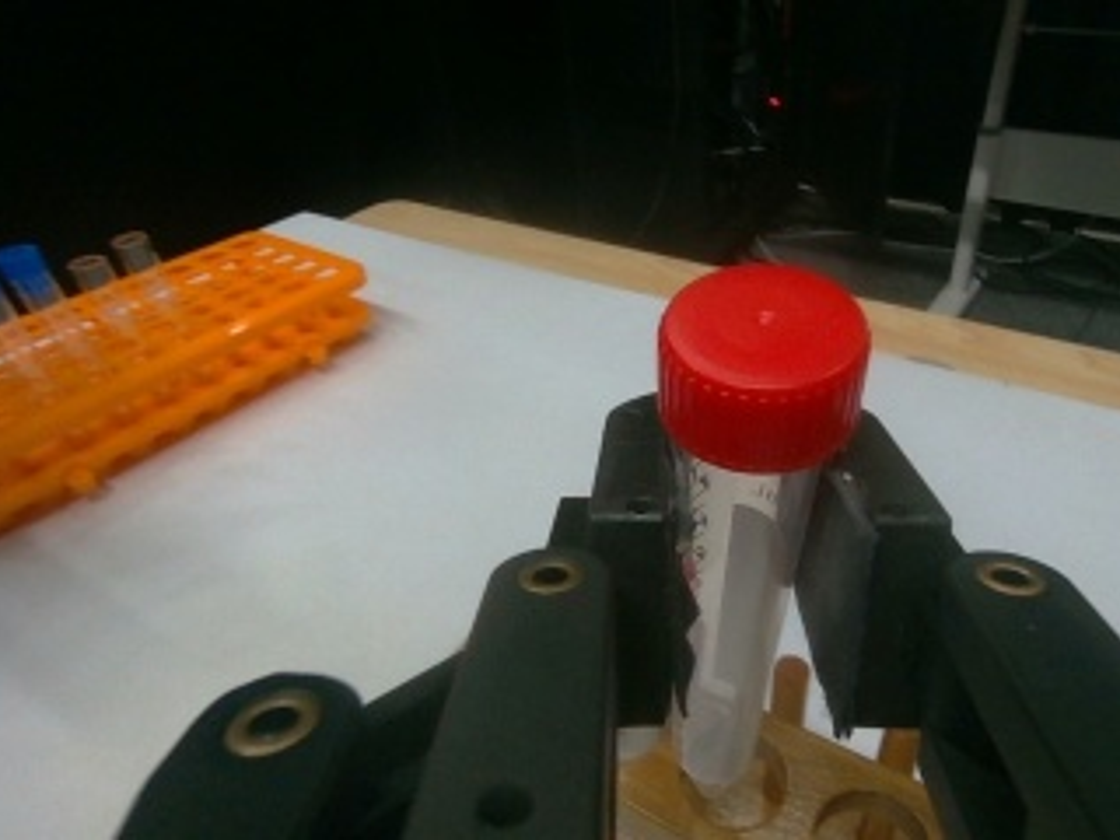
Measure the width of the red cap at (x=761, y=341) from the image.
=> roughly 19 millimeters
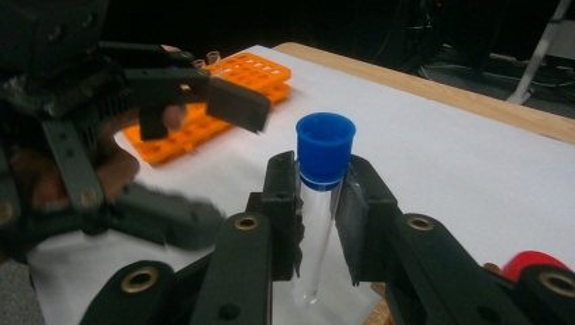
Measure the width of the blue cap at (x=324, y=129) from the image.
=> roughly 13 millimeters
